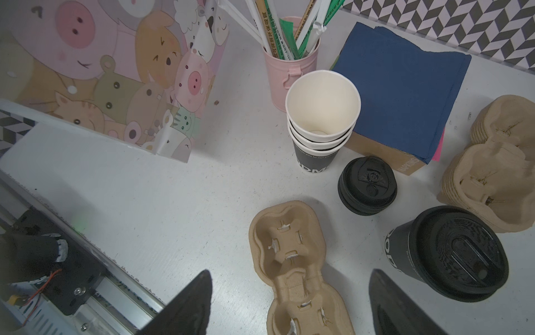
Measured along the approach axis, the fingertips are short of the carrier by 14.0 centimeters.
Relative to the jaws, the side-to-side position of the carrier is 1.3 centimeters to the right.
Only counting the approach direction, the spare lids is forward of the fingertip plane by 18.7 centimeters.
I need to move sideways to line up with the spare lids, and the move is 13.1 centimeters to the right.
